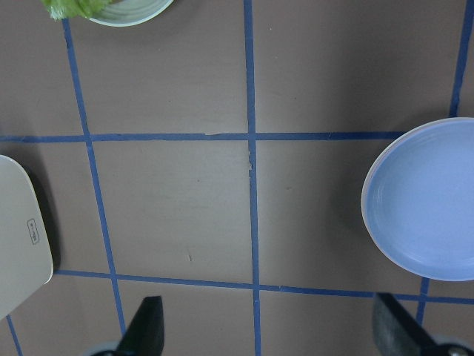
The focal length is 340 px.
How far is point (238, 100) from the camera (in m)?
0.443
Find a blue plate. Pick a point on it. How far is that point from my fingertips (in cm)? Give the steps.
Where the fingertips would meet: at (265, 302), depth ~ 16.0 cm
Blue plate: at (417, 202), depth ~ 43.9 cm
Forward = object depth - fingertip depth = 43.9 - 16.0 = 27.9 cm
Right of the fingertips ~ 21.6 cm
Down from the fingertips ~ -2.8 cm
Distance = sqrt(forward**2 + right**2 + down**2) = sqrt(27.9**2 + 21.6**2 + (-2.8)**2) = 35.4 cm
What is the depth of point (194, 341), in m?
0.595
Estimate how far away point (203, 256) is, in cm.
53.2
